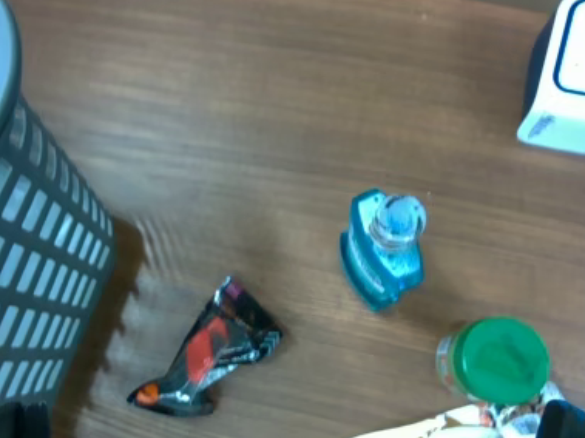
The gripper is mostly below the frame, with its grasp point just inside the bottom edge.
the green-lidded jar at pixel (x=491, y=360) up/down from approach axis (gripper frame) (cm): down 16.5
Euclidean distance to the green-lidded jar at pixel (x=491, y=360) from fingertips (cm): 32.2
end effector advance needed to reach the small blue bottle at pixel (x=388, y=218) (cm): 21.6
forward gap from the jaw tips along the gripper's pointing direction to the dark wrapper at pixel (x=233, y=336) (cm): 30.0
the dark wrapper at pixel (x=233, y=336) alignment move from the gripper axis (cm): left 4.9, down 19.4
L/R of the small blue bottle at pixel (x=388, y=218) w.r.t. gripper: right
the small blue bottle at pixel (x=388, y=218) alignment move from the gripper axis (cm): right 6.2, down 4.5
